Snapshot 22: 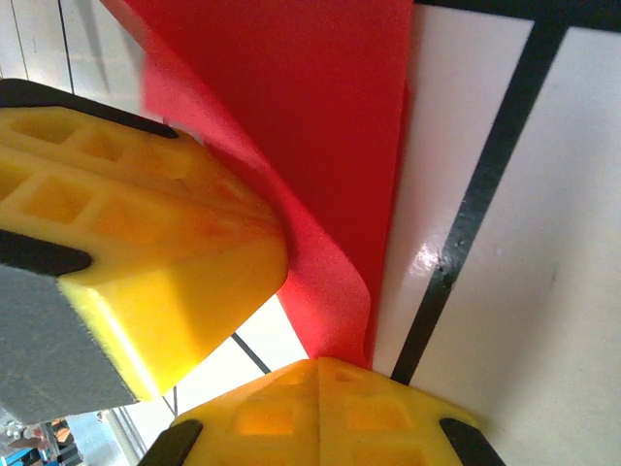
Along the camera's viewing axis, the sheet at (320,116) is 6 centimeters out.
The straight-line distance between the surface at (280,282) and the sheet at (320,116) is 4 centimeters.
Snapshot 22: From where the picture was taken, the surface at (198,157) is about 9 centimeters away.
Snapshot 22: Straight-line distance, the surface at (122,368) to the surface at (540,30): 8 centimeters.
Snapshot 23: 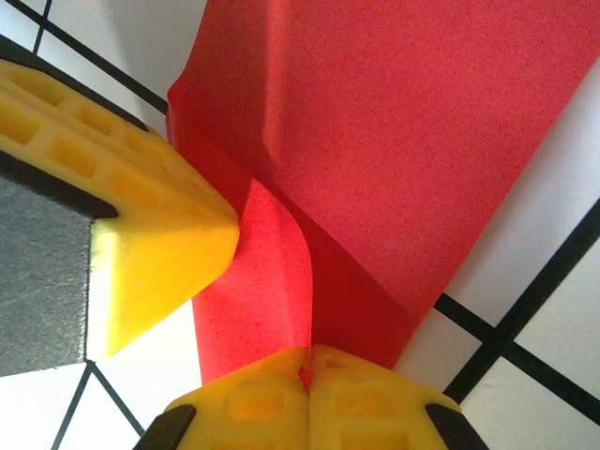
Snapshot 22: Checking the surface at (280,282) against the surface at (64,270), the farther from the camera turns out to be the surface at (280,282).
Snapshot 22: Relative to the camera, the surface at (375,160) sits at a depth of 6 centimeters.
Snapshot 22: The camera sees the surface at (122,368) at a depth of 7 centimeters.
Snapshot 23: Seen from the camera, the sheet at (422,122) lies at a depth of 8 centimeters.
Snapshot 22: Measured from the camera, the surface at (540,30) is 4 centimeters away.
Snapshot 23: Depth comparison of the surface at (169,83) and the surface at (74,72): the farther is the surface at (74,72).
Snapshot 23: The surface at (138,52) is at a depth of 12 centimeters.
